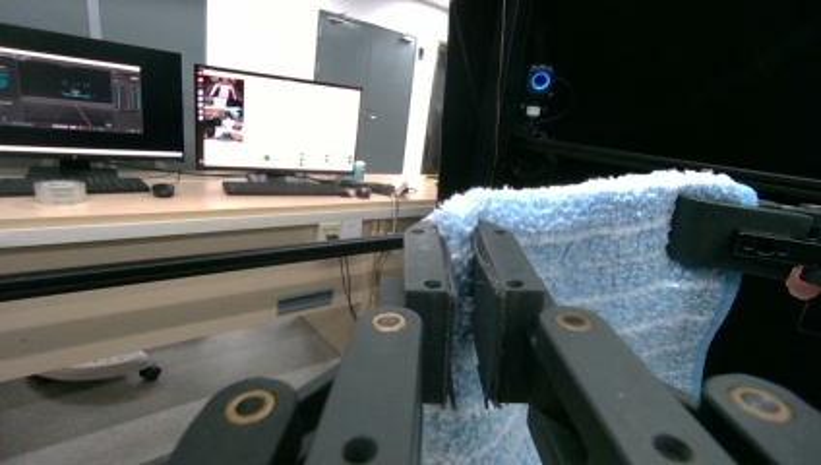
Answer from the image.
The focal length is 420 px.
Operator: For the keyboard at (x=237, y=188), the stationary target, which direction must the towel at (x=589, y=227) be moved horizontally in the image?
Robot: Left
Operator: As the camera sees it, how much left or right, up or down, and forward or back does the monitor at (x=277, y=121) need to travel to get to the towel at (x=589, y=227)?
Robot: 56.6 cm to the right, 41.9 cm down, 143.2 cm back
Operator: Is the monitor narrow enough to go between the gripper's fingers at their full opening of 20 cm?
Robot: No
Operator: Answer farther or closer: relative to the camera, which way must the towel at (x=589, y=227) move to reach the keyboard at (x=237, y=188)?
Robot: Farther
